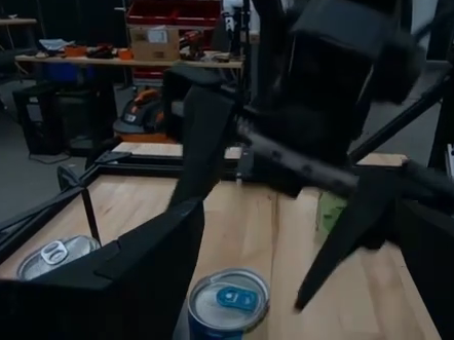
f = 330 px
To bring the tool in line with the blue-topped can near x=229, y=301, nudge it left.
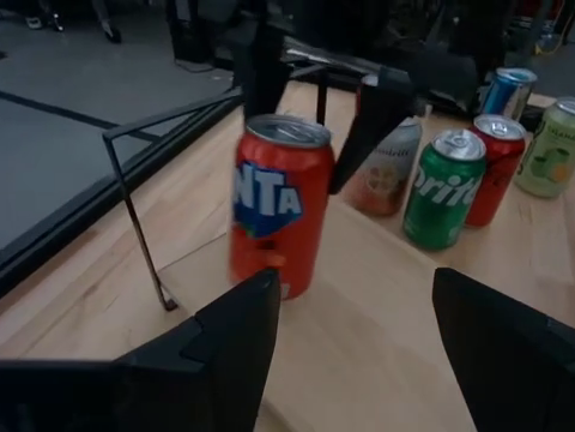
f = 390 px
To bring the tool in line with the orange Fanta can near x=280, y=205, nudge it left.
